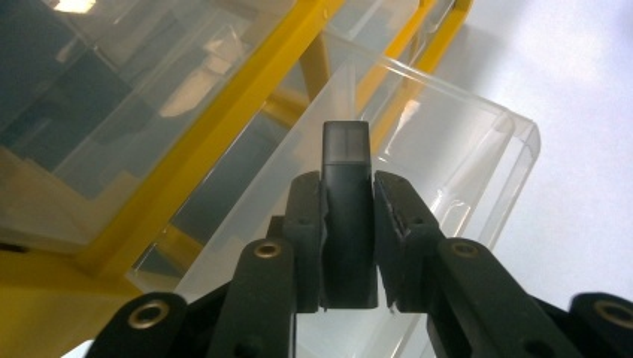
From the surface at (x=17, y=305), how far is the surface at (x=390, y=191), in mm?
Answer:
88
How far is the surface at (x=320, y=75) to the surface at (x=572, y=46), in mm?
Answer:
348
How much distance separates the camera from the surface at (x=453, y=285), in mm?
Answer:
61
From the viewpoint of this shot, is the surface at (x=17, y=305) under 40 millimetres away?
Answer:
No.
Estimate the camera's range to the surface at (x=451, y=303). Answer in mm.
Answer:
61
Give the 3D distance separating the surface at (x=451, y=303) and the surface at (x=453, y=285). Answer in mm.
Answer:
3
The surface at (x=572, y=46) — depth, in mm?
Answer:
352
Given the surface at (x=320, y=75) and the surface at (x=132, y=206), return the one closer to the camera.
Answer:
surface at (x=132, y=206)
